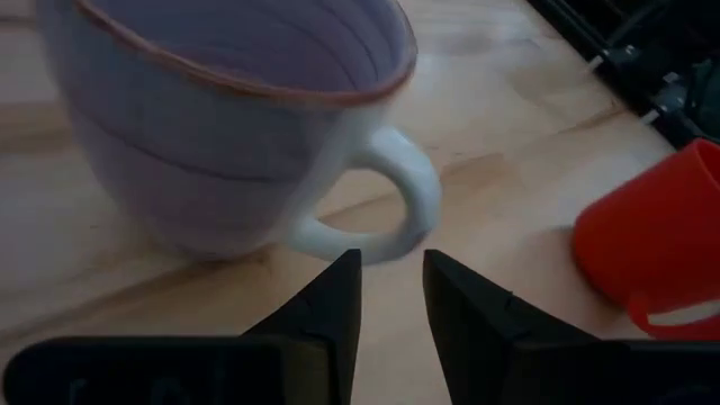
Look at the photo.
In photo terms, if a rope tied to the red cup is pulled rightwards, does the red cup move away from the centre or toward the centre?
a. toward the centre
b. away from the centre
b
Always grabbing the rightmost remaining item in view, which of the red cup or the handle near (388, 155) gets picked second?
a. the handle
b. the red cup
a
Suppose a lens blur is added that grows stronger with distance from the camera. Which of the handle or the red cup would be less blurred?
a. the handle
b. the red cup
a
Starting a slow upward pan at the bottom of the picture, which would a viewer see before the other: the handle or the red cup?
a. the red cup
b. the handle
a
